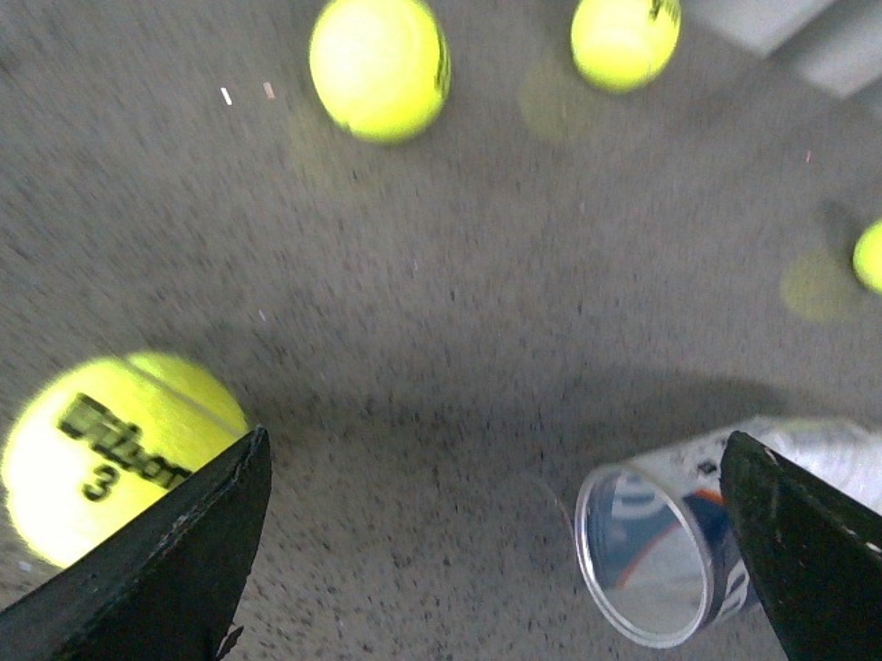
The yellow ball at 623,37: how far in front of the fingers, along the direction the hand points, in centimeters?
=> 31.4 centimeters
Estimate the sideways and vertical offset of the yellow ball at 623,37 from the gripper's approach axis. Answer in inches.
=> Right by 4.2 inches and up by 2.4 inches
